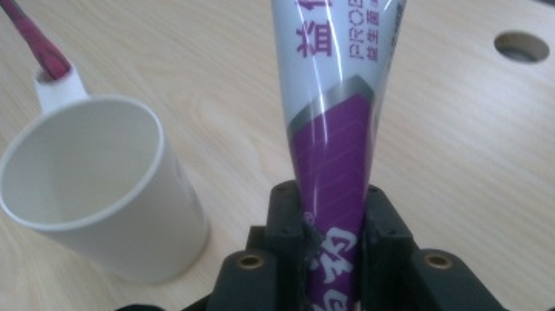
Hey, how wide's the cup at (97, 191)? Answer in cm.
7.6 cm
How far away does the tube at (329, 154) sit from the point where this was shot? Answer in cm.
7.8 cm
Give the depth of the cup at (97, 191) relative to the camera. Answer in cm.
21.0 cm
